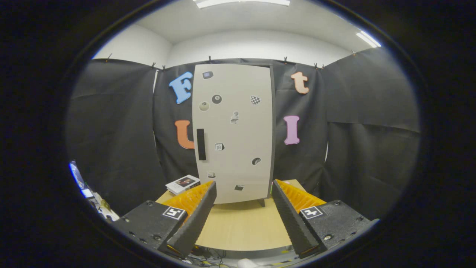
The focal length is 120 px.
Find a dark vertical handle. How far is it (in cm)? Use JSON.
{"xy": [201, 144], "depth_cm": 50.7}
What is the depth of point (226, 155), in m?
0.54
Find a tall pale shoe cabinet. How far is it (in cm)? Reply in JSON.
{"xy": [234, 134], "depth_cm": 52.9}
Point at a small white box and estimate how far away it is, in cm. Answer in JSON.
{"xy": [183, 184], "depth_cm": 74.3}
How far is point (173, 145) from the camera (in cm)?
103.4
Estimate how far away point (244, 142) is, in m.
0.54
